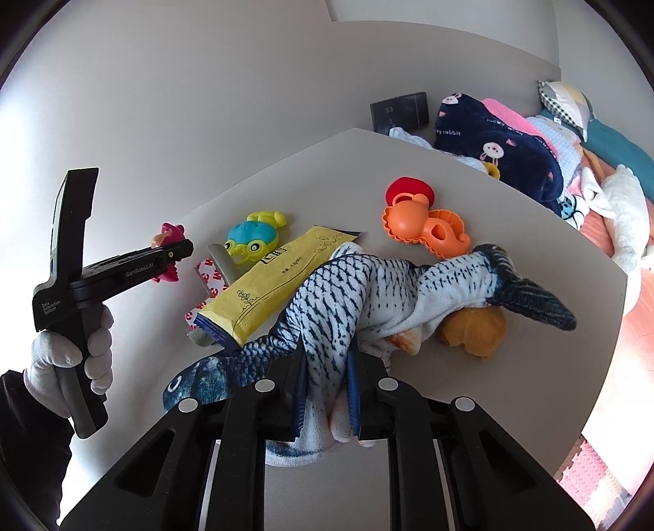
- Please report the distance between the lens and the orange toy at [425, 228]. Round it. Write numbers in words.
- Nineteen centimetres.
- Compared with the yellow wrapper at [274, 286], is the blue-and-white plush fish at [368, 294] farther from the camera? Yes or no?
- No.
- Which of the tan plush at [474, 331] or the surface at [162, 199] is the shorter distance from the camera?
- The tan plush at [474, 331].
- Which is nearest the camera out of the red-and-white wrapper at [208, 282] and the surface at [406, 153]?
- The red-and-white wrapper at [208, 282].
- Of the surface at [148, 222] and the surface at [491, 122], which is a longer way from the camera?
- The surface at [491, 122].
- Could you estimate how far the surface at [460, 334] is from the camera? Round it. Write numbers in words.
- Thirteen centimetres.
